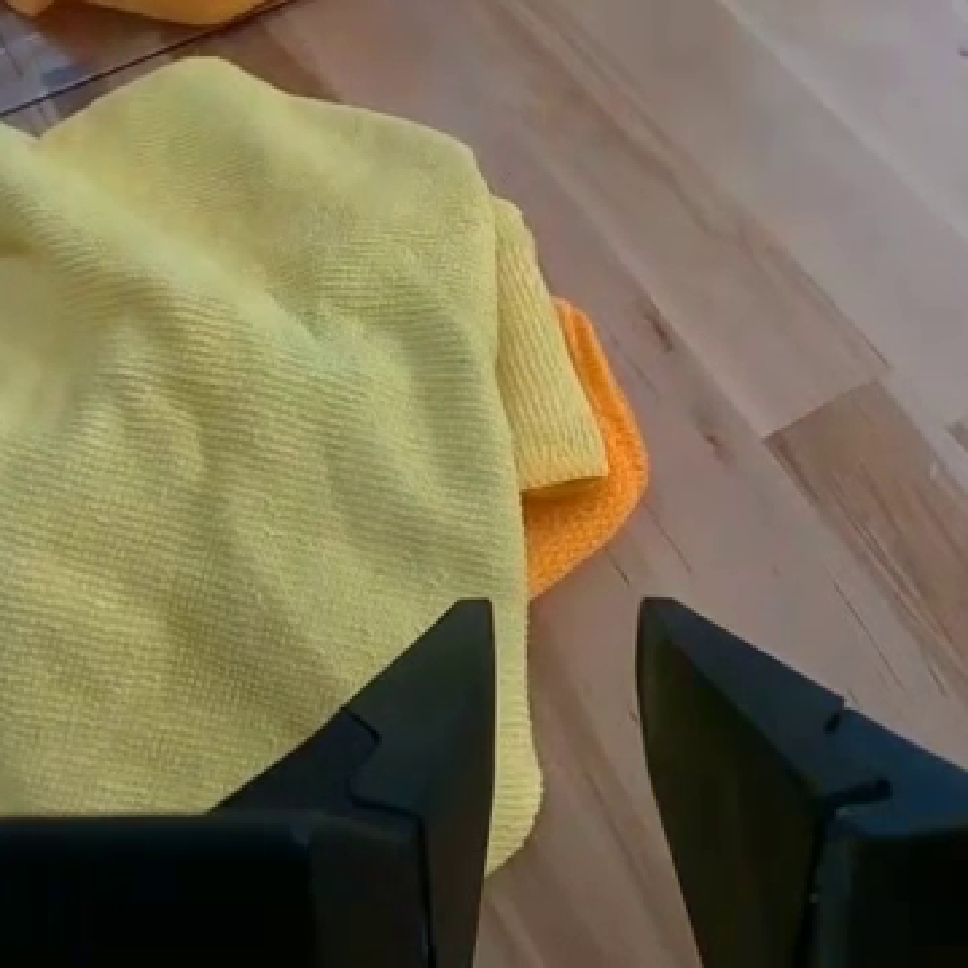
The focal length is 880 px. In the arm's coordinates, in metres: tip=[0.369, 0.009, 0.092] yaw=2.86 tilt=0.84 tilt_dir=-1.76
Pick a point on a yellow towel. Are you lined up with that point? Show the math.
Yellow towel: at (176, 458)
Spot straight below the gripper: (587, 771)
Offset right in the image ~ -0.081 m
Offset up in the image ~ 0.054 m
Image right, in the arm's axes = (cos(yaw), sin(yaw)) = (cos(2.86), sin(2.86)) = (-0.961, 0.278)
Image up, in the arm's axes = (-sin(yaw), cos(yaw)) = (-0.278, -0.961)
Move = offset right * image right + offset up * image up = -0.081 * (-0.961, 0.278) + 0.054 * (-0.278, -0.961) = (0.063, -0.074) m
New position = tip + move = (0.369, 0.009) + (0.063, -0.074) = (0.432, -0.065) m
Distance to move = sqrt(0.063**2 + (-0.074)**2) = 0.097 m
Lined up (within 0.02 m)? 0.097 >= 0.02, so no
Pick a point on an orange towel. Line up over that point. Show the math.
Orange towel: at (576, 514)
Spot straight below the gripper: (587, 771)
Offset right in the image ~ 0.000 m
Offset up in the image ~ 0.055 m
Image right, in the arm's axes = (cos(yaw), sin(yaw)) = (cos(2.86), sin(2.86)) = (-0.961, 0.278)
Image up, in the arm's axes = (-sin(yaw), cos(yaw)) = (-0.278, -0.961)
Move = offset right * image right + offset up * image up = 0.000 * (-0.961, 0.278) + 0.055 * (-0.278, -0.961) = (-0.015, -0.053) m
New position = tip + move = (0.369, 0.009) + (-0.015, -0.053) = (0.354, -0.044) m
Distance to move = sqrt((-0.015)**2 + (-0.053)**2) = 0.055 m
Lined up to begin with (within 0.02 m)? 0.055 >= 0.02, so no
